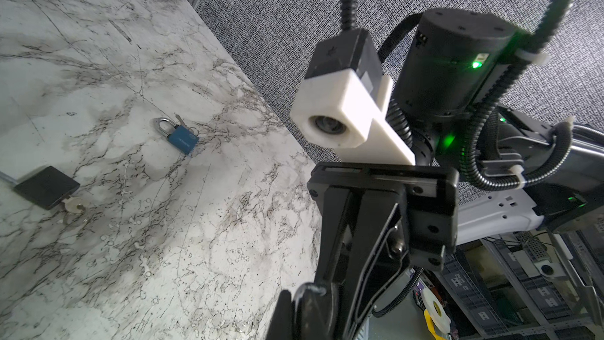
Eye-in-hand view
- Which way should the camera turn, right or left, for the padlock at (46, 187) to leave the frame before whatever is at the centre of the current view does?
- Right
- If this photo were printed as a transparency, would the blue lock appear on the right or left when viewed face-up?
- Left
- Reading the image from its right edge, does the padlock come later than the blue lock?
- Yes
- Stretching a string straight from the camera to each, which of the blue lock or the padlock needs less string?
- The padlock
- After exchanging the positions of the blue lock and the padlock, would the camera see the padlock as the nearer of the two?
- No
